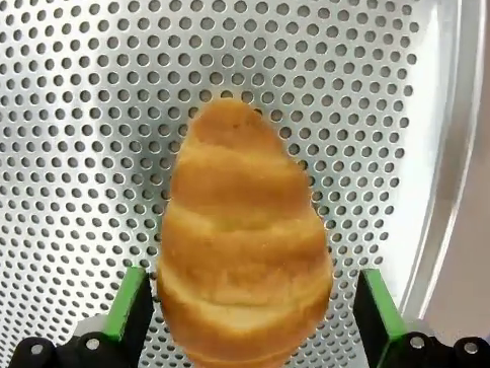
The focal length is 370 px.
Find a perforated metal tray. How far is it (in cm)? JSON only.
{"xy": [79, 46], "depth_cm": 12.9}
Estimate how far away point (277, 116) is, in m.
0.146
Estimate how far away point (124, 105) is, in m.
0.138
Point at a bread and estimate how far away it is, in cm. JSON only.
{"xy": [245, 266], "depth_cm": 11.4}
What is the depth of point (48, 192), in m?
0.148
